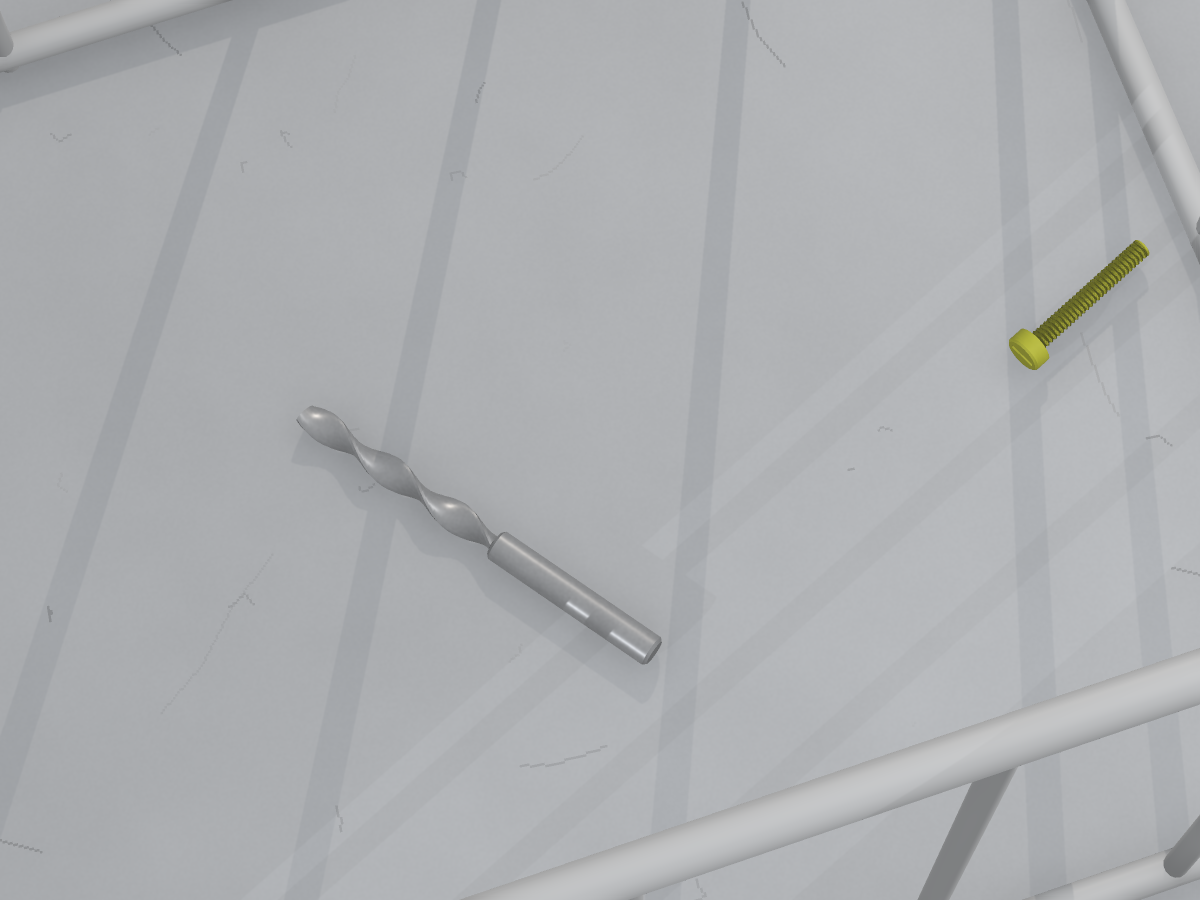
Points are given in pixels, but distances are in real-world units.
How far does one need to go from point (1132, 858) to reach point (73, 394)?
21.2cm

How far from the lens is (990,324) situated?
2.005ft

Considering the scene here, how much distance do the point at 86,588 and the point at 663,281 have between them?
121mm

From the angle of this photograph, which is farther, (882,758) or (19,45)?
(19,45)

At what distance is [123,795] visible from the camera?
23.03 inches

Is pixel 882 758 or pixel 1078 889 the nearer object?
pixel 882 758

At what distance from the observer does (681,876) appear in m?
0.399

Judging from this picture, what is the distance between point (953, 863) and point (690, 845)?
0.084m

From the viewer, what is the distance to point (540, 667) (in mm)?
592

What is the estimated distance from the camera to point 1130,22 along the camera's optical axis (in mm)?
621

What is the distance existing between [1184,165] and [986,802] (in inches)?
8.46

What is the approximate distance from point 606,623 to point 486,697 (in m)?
0.026

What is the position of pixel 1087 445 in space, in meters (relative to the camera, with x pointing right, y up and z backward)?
(0.090, 0.001, -0.604)

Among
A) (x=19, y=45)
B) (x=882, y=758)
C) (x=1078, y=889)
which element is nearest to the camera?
(x=882, y=758)

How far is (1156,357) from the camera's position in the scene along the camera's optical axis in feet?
1.997

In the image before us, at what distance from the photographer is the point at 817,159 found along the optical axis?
62.2cm

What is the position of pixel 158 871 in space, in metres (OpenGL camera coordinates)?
(-0.078, -0.075, -0.581)

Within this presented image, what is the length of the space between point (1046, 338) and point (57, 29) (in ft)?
0.643

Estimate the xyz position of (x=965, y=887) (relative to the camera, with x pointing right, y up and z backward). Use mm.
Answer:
(65, -77, -578)

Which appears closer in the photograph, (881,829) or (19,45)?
(881,829)

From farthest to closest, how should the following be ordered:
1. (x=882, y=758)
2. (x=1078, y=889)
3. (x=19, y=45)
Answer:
(x=19, y=45), (x=1078, y=889), (x=882, y=758)

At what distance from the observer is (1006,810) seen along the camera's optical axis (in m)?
0.583

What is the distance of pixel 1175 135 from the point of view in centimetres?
61.4
